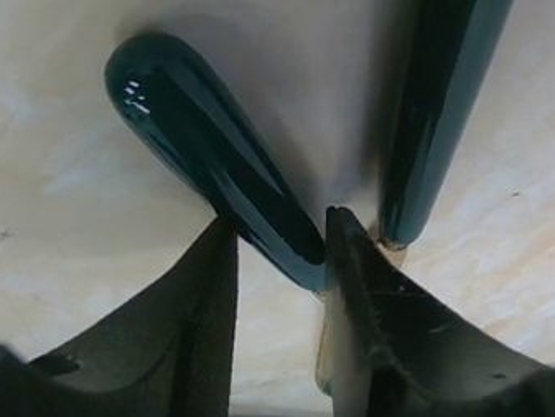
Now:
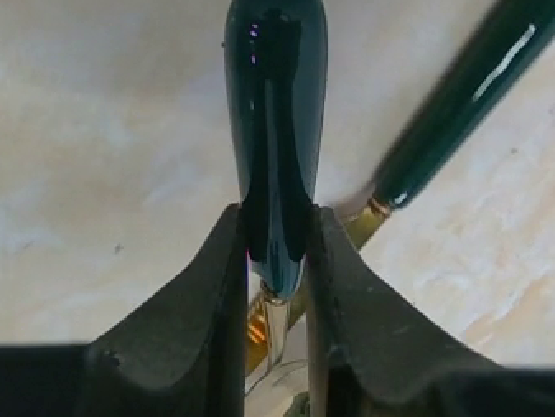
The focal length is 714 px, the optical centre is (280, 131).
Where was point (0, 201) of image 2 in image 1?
out of view
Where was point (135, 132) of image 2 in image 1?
[43, 105]
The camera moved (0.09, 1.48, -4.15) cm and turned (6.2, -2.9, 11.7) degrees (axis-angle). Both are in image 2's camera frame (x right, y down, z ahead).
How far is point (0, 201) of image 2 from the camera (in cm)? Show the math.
Match in image 1: out of view, so can't triangulate
Estimated depth: about 15.3 cm
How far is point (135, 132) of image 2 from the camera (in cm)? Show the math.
Match in image 1: (43, 105)
Lens distortion: small
Without the rotation = (43, 105) rotated by (-6.2, 2.9, -11.7) degrees = (89, 226)
Parallax in y = 226 - 132 = 94 px
Pixels from centre = 226 - 131 = 95 px
Depth = (focal length * move down - pixels from centre * move ahead) / parallax = (714 * 1.48 - 95 * (-4.15)) / 94 = (1056.72 - (-394.25)) / 94 = 1450.97 / 94 = 15.4 cm
